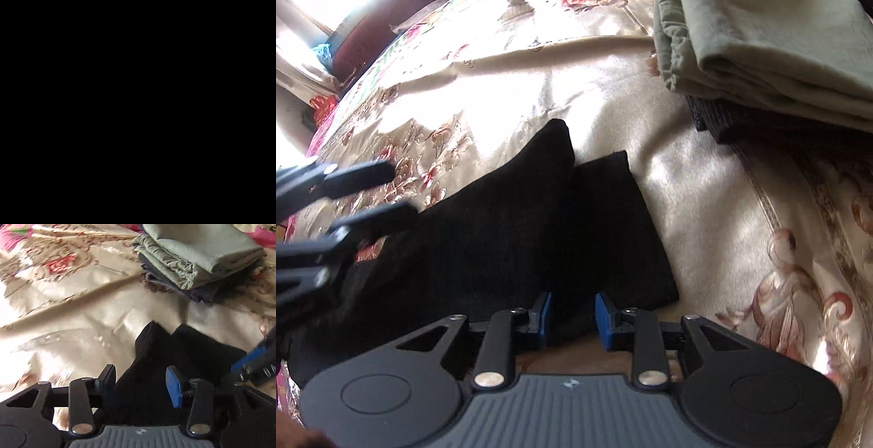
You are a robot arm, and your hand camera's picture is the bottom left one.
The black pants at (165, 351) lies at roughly 256 mm from the camera.
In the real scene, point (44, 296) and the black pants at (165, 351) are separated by 292 mm, point to point.
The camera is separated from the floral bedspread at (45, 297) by 387 mm.
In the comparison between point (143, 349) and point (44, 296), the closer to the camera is point (143, 349).
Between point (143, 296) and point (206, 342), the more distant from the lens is point (143, 296).
